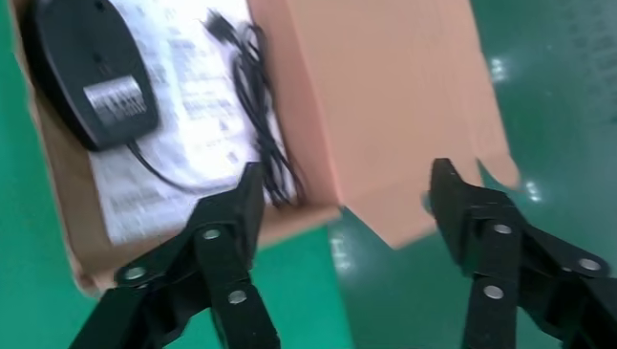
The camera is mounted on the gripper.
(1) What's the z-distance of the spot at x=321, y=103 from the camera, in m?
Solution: Looks like 0.324 metres.
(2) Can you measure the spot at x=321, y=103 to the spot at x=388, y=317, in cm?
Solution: Somewhere around 21.0 centimetres.
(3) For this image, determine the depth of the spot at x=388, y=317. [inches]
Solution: Close to 15.3 inches.
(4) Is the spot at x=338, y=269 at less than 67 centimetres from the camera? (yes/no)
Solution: Yes.
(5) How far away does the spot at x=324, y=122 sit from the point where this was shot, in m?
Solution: It's roughly 0.323 metres from the lens.
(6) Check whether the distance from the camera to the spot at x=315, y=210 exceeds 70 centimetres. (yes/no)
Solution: No.
